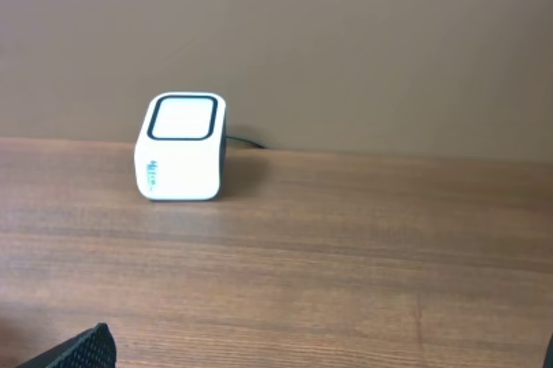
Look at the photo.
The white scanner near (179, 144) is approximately 93 mm in width.
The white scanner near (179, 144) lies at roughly 478 mm from the camera.
